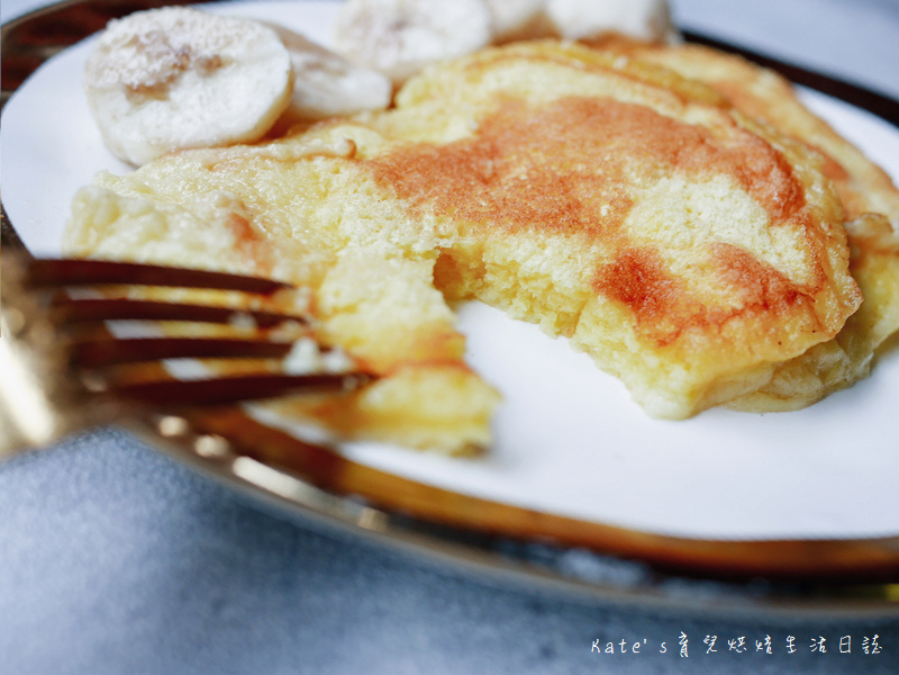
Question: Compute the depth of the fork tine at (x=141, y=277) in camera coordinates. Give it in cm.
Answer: Approximately 13.0 centimeters

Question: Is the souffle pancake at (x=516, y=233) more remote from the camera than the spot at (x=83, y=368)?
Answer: Yes

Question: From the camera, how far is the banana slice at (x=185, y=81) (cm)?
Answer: Approximately 16.4 centimeters

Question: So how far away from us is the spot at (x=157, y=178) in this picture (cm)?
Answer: Approximately 15.5 centimeters

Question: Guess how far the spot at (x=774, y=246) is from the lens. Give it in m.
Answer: Approximately 0.159 meters

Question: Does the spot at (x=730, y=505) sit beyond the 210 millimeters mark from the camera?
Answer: No

